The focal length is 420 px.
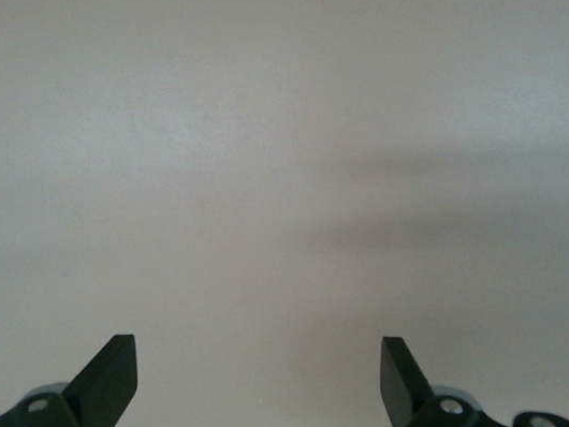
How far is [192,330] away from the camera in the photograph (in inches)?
23.33

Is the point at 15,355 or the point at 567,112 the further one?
the point at 15,355

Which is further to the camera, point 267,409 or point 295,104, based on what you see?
point 267,409

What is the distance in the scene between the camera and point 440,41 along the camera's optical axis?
52.1cm

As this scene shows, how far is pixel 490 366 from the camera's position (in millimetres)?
579

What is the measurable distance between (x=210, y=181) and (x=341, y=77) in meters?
0.22

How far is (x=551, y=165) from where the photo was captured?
0.53 meters

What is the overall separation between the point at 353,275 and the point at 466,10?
0.37 metres

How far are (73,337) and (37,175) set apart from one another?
0.775 feet

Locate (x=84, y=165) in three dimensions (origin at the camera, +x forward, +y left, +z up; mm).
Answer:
(564, 273, 65)

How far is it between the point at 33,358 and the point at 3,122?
13.36 inches

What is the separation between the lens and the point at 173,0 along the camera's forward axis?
53.0cm

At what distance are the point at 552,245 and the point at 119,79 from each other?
2.017 feet

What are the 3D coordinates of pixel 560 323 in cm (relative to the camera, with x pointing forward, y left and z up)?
(56.7, -37.7, -15.0)

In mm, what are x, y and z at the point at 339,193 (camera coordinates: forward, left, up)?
(554, -73, 27)

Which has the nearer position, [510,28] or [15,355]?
[510,28]

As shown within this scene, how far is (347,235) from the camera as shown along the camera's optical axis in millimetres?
562

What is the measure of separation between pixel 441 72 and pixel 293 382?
1.531 feet

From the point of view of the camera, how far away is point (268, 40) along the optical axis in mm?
530

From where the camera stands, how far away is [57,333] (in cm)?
60.0

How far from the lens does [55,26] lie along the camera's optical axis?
1.774 ft
